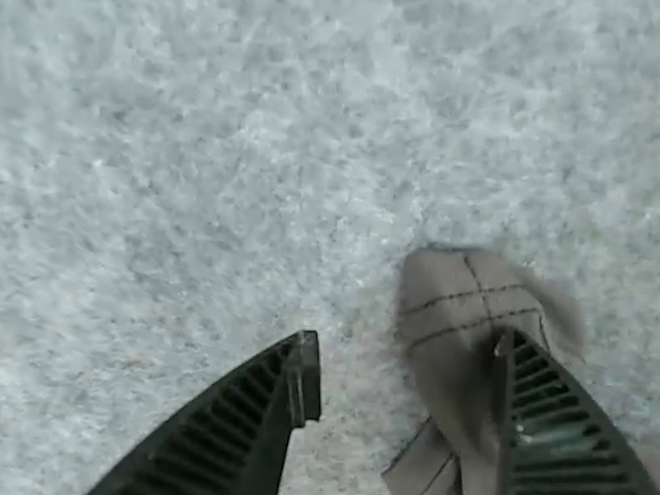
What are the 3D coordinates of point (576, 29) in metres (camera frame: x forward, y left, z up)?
(0.113, -0.046, 0.041)

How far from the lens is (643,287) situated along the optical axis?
5.47 inches

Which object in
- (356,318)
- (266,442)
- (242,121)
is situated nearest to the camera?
(266,442)

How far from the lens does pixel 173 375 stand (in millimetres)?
159

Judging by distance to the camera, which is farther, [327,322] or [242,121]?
[327,322]

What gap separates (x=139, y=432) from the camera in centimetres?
17.0

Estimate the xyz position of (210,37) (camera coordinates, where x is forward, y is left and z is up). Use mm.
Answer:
(117, 23, 40)

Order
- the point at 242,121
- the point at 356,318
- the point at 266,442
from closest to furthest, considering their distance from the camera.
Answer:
the point at 266,442 → the point at 242,121 → the point at 356,318

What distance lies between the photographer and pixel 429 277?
5.33 inches

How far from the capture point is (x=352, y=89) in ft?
0.40

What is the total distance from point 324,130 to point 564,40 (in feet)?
0.16

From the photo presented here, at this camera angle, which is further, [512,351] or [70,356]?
[70,356]

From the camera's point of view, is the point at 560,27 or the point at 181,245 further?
the point at 181,245

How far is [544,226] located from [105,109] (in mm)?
97

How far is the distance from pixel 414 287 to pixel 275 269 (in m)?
0.03

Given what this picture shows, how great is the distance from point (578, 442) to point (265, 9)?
3.65 inches

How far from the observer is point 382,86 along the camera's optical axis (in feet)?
0.39

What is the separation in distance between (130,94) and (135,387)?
0.258 feet

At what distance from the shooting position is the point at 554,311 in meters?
0.14

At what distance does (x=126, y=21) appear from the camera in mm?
117

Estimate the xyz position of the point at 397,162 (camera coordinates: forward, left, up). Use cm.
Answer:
(12.7, -1.4, 1.8)

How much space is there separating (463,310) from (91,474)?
122mm

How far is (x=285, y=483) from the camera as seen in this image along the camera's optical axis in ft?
0.58
